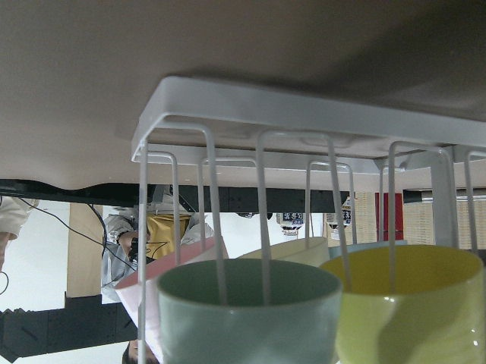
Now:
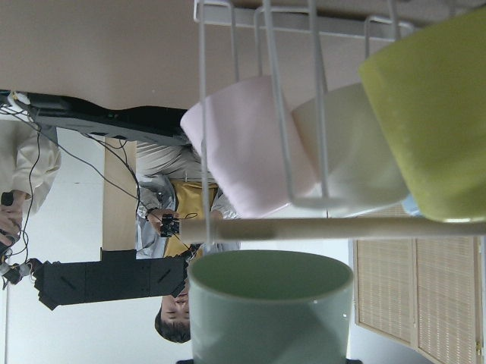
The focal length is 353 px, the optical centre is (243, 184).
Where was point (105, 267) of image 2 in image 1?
[69, 314]
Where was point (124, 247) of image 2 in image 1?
[88, 293]
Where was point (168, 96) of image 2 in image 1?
[125, 180]
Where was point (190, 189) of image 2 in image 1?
[162, 221]
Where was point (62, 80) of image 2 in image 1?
[15, 173]
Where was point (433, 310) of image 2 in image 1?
hidden
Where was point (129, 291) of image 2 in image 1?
[94, 338]
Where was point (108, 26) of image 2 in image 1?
[54, 157]
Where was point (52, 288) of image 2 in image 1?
[12, 339]
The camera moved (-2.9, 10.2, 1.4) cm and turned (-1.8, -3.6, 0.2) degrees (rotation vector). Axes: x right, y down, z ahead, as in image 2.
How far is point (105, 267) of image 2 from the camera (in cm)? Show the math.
Match in image 1: (69, 314)
Lens distortion: small
Corrected for the turn = (69, 314) rotated by (1.8, 3.6, -0.2) degrees = (98, 299)
Disparity in y = 299 − 267 = 32 px
Pixels from centre = 299 − 184 = 115 px
Depth = (focal length × move down − pixels from centre × move ahead) ÷ disparity = (353 × 10.2 − 115 × 1.4) ÷ 32 = (3600.6 − 161) ÷ 32 = 3439.6 ÷ 32 = 107.5 cm
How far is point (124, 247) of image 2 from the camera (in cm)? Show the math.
Match in image 1: (88, 293)
Lens distortion: small
Corrected for the turn = (88, 293) rotated by (1.8, 3.6, -0.2) degrees = (115, 279)
Disparity in y = 279 − 247 = 32 px
Pixels from centre = 279 − 184 = 95 px
Depth = (focal length × move down − pixels from centre × move ahead) ÷ disparity = (353 × 10.2 − 95 × 1.4) ÷ 32 = (3600.6 − 133) ÷ 32 = 3467.6 ÷ 32 = 108.4 cm
